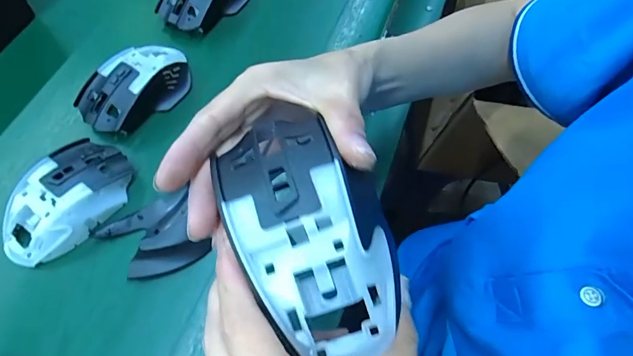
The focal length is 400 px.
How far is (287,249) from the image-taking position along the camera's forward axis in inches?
6.17

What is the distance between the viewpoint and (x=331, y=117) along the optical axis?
185 mm

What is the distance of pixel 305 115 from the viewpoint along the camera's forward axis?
0.660 ft

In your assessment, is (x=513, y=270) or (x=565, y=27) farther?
(x=565, y=27)

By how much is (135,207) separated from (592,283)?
1.048 ft

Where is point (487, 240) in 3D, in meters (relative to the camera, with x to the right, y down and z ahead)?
(0.112, 0.041, 0.275)

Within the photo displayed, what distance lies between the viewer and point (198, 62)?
42.7cm

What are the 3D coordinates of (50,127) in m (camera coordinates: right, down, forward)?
(-0.259, -0.049, 0.372)

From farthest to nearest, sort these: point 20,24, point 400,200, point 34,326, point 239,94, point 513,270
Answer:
point 400,200, point 20,24, point 34,326, point 513,270, point 239,94

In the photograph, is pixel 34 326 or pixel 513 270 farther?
pixel 34 326

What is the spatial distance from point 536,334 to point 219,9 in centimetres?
41.0

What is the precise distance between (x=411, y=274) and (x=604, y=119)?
0.825 feet

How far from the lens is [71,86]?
39.5 centimetres

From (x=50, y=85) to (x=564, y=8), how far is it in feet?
1.52

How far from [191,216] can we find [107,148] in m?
0.22

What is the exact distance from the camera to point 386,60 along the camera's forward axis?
269 millimetres

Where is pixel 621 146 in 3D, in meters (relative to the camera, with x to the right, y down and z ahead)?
(0.164, -0.017, 0.230)

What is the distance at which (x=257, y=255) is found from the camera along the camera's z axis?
0.512 feet

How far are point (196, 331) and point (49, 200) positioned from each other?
15.4 centimetres

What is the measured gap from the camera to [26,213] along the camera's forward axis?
11.60 inches

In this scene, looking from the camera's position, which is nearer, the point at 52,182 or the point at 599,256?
the point at 599,256

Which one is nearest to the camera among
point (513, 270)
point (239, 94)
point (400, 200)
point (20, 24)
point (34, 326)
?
point (239, 94)

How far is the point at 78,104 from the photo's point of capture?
36.3 cm
